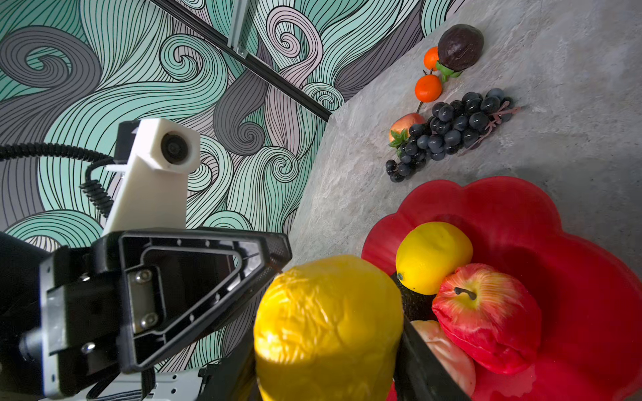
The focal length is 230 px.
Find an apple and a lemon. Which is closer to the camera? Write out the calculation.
Apple: at (487, 311), depth ≈ 15.9 cm
Lemon: at (328, 326), depth ≈ 6.6 cm
Depths: 6.6 < 15.9
Closer to the camera: lemon
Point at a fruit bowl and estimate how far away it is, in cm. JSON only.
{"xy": [585, 288], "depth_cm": 14.9}
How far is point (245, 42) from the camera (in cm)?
72.9
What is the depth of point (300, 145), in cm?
86.6
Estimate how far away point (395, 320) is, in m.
0.07
